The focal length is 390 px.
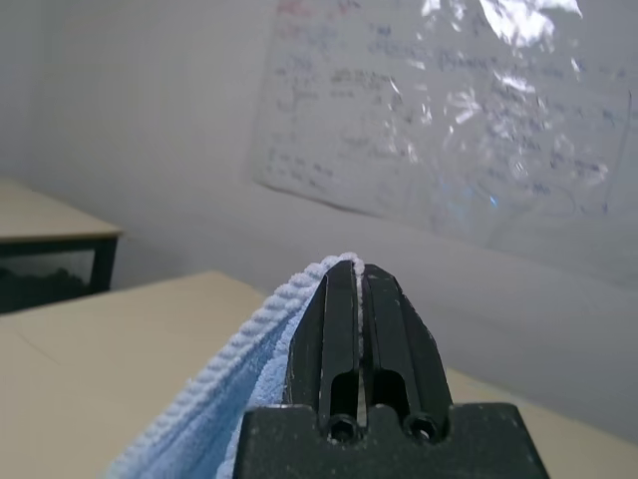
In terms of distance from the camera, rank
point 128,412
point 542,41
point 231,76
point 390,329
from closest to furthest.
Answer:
point 390,329
point 128,412
point 542,41
point 231,76

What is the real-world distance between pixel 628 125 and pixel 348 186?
669 millimetres

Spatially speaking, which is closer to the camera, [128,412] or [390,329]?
[390,329]

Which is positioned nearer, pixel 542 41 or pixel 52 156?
pixel 542 41

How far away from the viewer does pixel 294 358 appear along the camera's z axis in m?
0.086

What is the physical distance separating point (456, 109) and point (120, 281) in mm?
1413

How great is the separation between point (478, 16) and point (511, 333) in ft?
2.633

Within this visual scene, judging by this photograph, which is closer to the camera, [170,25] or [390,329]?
[390,329]

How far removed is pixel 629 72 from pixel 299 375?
1.122 metres

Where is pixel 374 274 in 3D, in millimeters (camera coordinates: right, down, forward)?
(18, 10, 113)

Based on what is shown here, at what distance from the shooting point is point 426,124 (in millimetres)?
1038

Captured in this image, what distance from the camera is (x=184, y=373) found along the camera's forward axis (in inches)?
24.94

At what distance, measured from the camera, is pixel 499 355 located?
1018 mm

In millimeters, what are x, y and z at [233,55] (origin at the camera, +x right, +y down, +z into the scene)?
(-257, -598, 1269)

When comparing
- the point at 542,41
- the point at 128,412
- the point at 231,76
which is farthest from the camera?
the point at 231,76

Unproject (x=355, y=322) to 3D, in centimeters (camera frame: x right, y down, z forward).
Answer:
(1.0, 2.0, 9.5)

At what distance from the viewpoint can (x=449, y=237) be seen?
1.039 meters

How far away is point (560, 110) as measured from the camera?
915mm

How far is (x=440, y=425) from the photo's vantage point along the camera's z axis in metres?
0.067

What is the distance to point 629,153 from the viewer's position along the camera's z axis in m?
0.871

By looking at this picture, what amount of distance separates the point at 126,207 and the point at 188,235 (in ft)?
1.095

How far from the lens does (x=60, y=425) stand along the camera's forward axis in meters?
0.466

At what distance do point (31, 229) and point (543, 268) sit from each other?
147.2 centimetres
